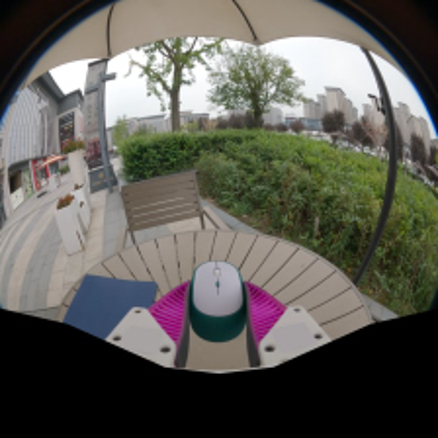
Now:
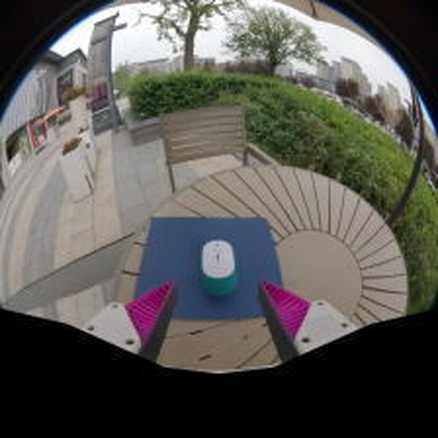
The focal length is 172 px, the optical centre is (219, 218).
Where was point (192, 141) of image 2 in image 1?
[149, 210]
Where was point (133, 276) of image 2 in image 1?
[68, 308]
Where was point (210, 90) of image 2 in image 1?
[194, 151]
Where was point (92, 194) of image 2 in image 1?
[83, 250]
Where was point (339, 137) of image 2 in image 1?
[314, 178]
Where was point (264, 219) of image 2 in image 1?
[156, 283]
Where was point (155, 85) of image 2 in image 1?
[141, 147]
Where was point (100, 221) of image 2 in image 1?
hidden
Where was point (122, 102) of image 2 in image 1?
[117, 161]
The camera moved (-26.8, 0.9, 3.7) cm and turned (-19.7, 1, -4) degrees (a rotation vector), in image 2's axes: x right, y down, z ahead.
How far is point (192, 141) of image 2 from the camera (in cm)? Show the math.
Match in image 1: (149, 210)
Lens distortion: too large to triangulate
Estimated depth: about 82.7 cm
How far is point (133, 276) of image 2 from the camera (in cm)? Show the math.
Match in image 1: (68, 308)
Lens distortion: too large to triangulate
Estimated depth: about 27.5 cm
